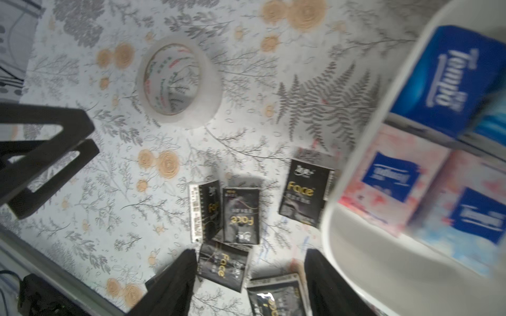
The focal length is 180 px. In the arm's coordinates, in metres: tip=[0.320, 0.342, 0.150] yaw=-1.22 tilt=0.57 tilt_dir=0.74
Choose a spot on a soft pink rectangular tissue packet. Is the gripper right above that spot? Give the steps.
Soft pink rectangular tissue packet: pixel (389, 213)
Going straight down, the gripper lands at: (276, 207)
Error right in the picture ~ 0.095 m
Error up in the picture ~ 0.012 m, after correcting for the viewing angle (in raw pixels, the point is below the landing spot)
Picture right, in the arm's axes = (cos(yaw), sin(yaw)) = (cos(-1.22), sin(-1.22)) = (0.344, -0.939)
Picture up, in the arm's axes = (-sin(yaw), cos(yaw)) = (0.939, 0.344)
Move = error right * picture right + error up * picture up = 0.095 * (0.344, -0.939) + 0.012 * (0.939, 0.344) = (0.044, -0.085) m
Goal = tip + move = (0.320, 0.342) + (0.044, -0.085) = (0.364, 0.257) m
Distance to move = sqrt(0.044**2 + (-0.085)**2) = 0.096 m
Lined up (within 0.02 m)? 0.096 >= 0.02, so no
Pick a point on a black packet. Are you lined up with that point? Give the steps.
Black packet: pixel (241, 225)
Going straight down, the gripper lands at: (276, 207)
Error right in the picture ~ -0.040 m
Error up in the picture ~ -0.018 m
Picture right, in the arm's axes = (cos(yaw), sin(yaw)) = (cos(-1.22), sin(-1.22)) = (0.344, -0.939)
Picture up, in the arm's axes = (-sin(yaw), cos(yaw)) = (0.939, 0.344)
Move = error right * picture right + error up * picture up = -0.040 * (0.344, -0.939) + (-0.018) * (0.939, 0.344) = (-0.031, 0.031) m
Goal = tip + move = (0.320, 0.342) + (-0.031, 0.031) = (0.289, 0.373) m
Distance to move = sqrt((-0.031)**2 + 0.031**2) = 0.044 m
Lined up (within 0.02 m)? 0.044 >= 0.02, so no
